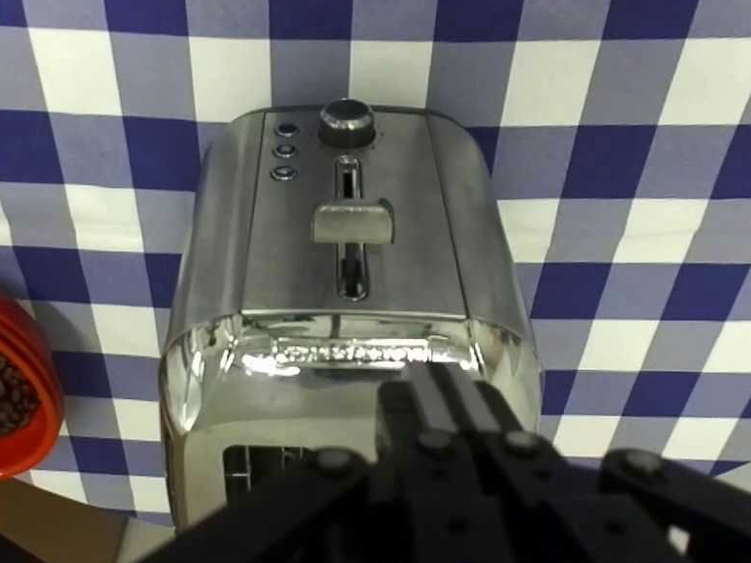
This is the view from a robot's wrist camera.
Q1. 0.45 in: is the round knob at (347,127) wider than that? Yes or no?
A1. yes

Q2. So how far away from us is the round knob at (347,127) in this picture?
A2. 12.6 in

